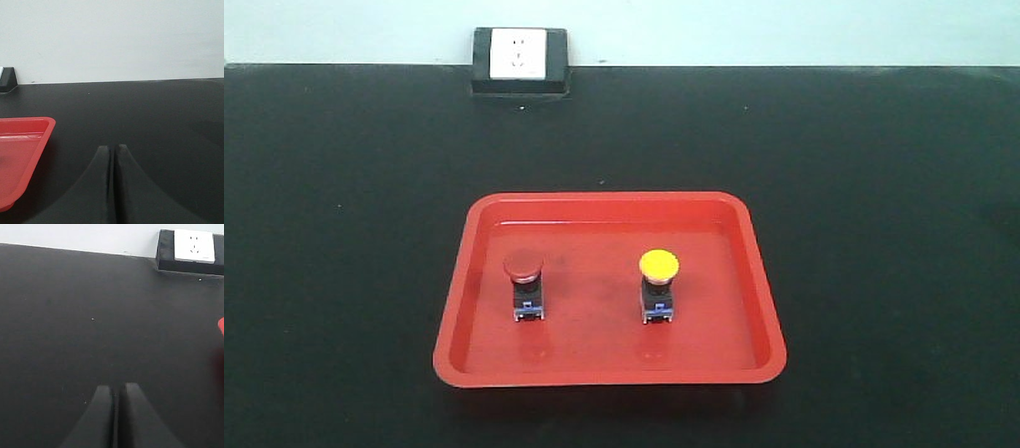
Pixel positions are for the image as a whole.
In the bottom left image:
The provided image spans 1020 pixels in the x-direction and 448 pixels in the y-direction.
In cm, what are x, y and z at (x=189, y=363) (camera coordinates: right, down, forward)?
(9.7, 3.3, 44.9)

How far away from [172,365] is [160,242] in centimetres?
42.1

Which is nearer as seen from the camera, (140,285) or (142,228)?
(140,285)

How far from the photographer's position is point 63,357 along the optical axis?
0.439m

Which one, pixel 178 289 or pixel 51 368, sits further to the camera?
pixel 178 289

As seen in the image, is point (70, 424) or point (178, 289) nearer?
point (70, 424)

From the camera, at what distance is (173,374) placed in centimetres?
42.5

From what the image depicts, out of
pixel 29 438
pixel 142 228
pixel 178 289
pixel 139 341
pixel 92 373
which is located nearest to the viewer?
pixel 29 438

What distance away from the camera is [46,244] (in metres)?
0.842

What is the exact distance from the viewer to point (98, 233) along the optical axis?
2.710ft

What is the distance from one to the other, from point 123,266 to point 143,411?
0.692m

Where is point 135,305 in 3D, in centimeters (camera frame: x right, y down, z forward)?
(3.9, -5.0, 59.4)

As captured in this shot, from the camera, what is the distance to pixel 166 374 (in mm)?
424

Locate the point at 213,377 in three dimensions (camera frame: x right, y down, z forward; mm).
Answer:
(119, 48, 424)

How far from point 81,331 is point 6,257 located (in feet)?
1.146

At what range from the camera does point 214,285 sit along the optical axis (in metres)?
0.709

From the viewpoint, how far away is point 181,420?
357 mm

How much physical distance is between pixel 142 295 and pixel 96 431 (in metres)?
0.560

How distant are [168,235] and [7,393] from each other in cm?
55.2

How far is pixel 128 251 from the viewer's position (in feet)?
2.763

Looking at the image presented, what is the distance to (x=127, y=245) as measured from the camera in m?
0.837

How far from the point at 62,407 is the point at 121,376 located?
0.277 ft

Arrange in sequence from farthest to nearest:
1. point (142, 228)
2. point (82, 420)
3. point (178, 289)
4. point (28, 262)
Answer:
point (142, 228) > point (28, 262) > point (178, 289) > point (82, 420)
